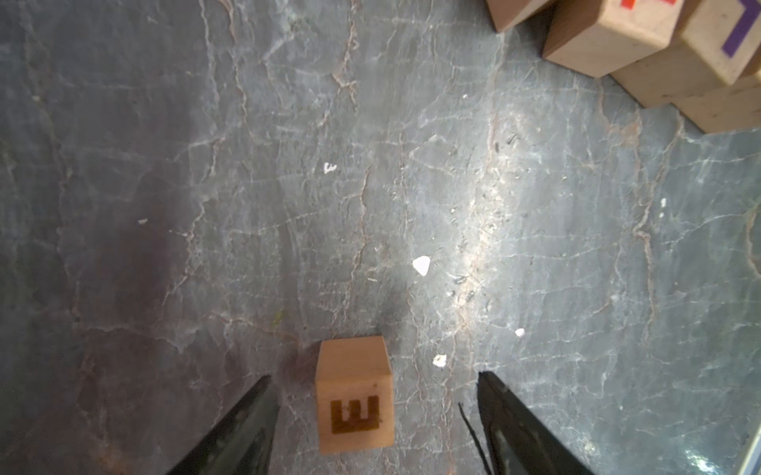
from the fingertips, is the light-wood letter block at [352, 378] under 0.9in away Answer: Yep
